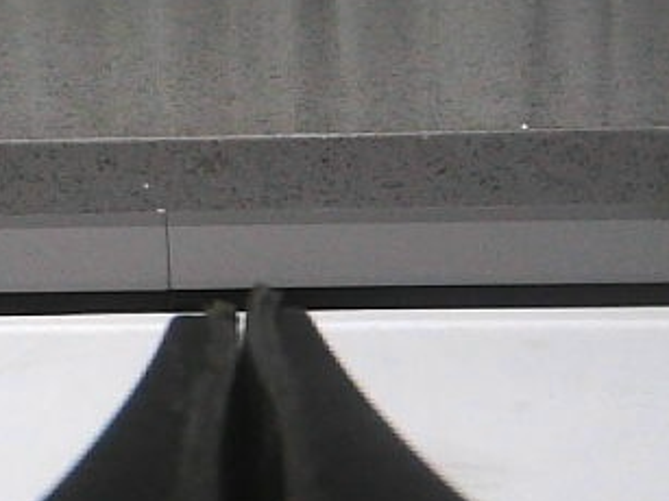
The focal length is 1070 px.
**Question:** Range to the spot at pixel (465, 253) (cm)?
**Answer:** 55.9

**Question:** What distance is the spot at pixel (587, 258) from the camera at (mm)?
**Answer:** 562

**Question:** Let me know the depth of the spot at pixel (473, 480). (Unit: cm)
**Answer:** 43.8

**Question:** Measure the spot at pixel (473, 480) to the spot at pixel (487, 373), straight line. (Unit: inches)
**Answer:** 3.1

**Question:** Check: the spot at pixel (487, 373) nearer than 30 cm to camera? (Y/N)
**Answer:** N

